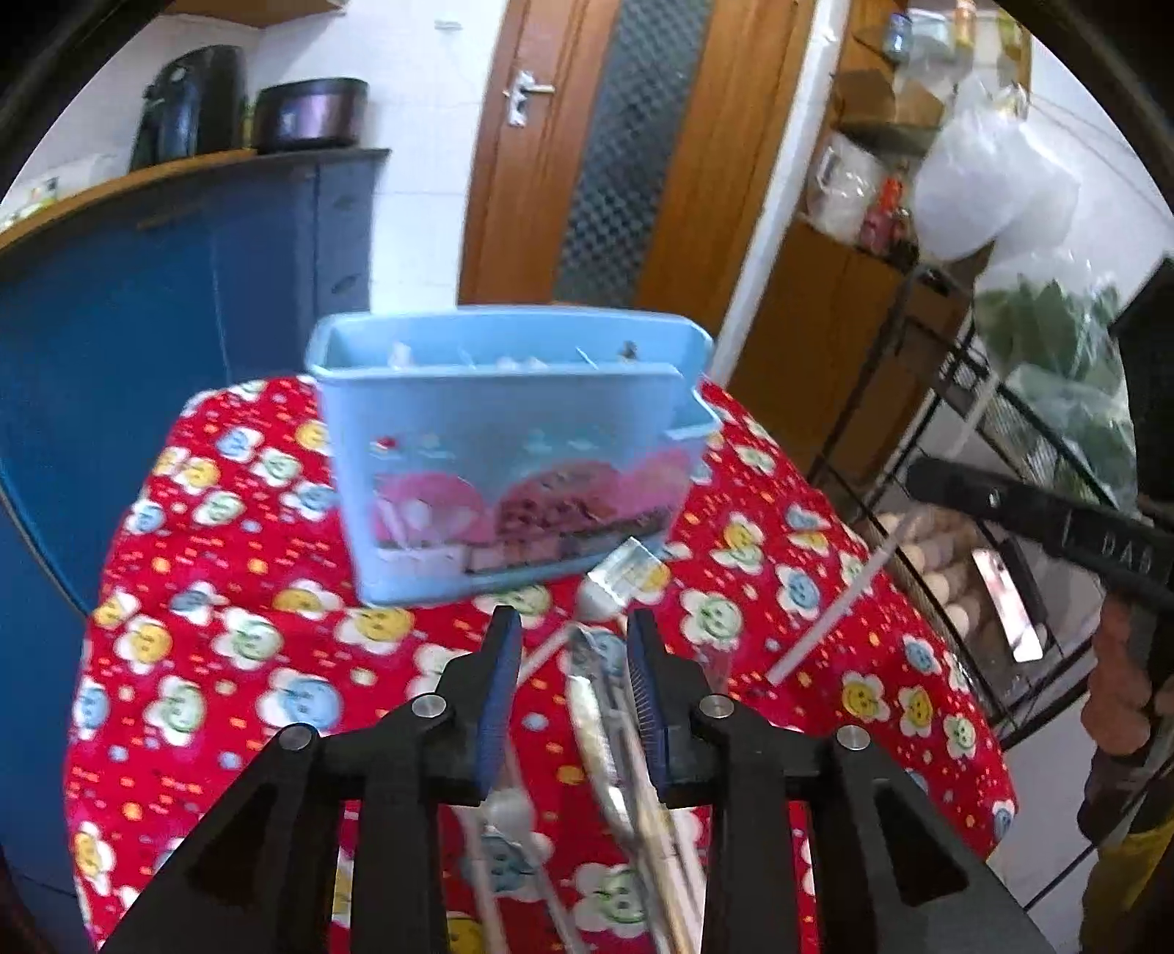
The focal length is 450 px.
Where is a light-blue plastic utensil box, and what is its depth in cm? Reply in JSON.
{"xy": [532, 439], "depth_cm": 17.7}
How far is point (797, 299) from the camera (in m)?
0.999
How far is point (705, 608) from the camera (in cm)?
25.0
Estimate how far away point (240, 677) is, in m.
0.161
